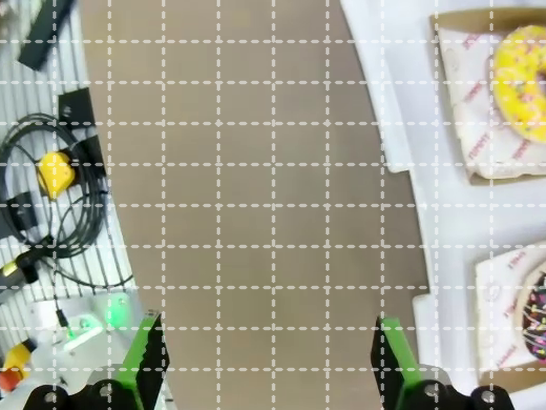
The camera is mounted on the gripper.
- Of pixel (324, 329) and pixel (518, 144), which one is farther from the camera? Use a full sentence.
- Between pixel (324, 329) and pixel (518, 144), the one that lies farther from the camera is pixel (324, 329).
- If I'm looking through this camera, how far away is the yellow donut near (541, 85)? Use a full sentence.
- The estimated depth of the yellow donut near (541, 85) from the camera is 23.8 centimeters.
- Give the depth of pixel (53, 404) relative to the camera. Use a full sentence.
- The estimated depth of pixel (53, 404) from the camera is 8.0 centimeters.
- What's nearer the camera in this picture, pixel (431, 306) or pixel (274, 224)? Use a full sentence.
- Weighing pixel (431, 306) against pixel (274, 224) for camera distance, the nearer is pixel (431, 306).
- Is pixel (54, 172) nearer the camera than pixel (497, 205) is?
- No
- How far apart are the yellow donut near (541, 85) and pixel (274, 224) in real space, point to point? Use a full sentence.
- A string stretched from the yellow donut near (541, 85) to pixel (274, 224) would measure 25.1 centimeters.
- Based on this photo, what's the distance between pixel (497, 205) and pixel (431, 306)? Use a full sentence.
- The segment joining pixel (497, 205) and pixel (431, 306) has a length of 9.8 centimeters.
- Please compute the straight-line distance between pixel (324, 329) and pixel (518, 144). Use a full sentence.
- Measured in 3D, the distance from pixel (324, 329) to pixel (518, 144) is 22.8 centimeters.
